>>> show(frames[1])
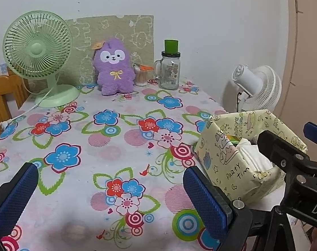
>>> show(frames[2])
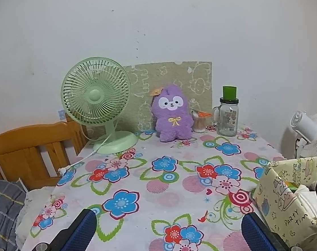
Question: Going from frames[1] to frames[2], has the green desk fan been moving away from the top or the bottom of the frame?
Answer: the top

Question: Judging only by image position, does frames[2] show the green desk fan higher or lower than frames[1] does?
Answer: lower

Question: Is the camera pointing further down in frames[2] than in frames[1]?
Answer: no

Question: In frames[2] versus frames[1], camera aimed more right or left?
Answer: left

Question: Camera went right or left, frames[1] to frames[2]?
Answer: left

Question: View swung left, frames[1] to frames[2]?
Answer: yes

